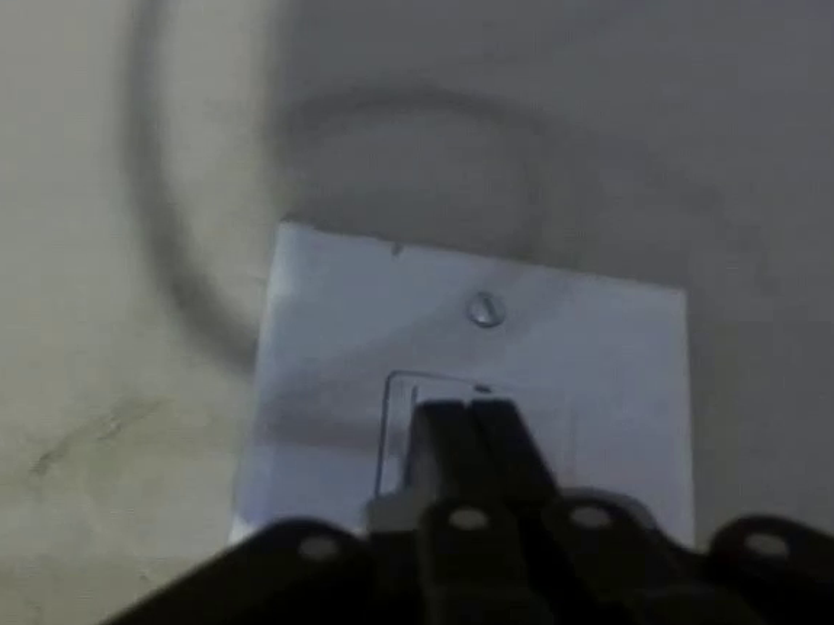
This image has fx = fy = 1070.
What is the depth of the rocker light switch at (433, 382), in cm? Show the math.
True size ~ 8.2 cm
Edges: (254, 382), (689, 382)
Apparent size = 689 - 254 = 435 px
Distance from the camera = focal length * true size / apparent size = 1070 * 8.2 / 435 = 20.2 cm
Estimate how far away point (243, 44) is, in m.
0.21
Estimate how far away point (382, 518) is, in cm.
17.4
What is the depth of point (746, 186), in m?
0.22
